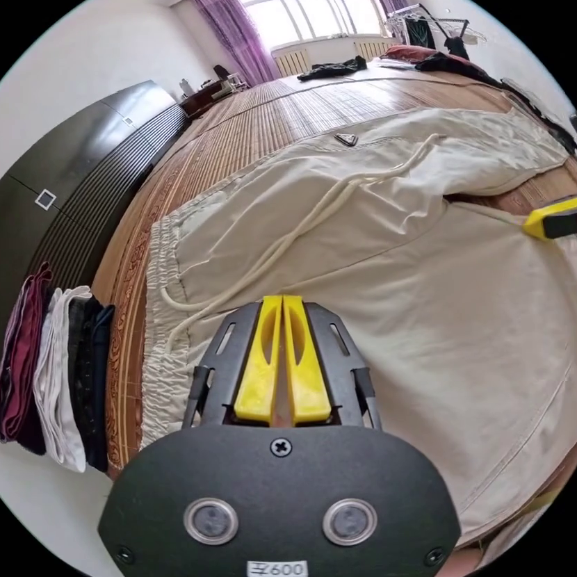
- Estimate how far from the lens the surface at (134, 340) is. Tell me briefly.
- About 31.2 cm.
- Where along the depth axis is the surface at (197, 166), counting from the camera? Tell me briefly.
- Looks like 57.8 cm.
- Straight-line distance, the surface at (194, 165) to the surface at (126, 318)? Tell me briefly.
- Approximately 57.3 cm.
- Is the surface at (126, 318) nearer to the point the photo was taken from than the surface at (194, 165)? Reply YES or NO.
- YES
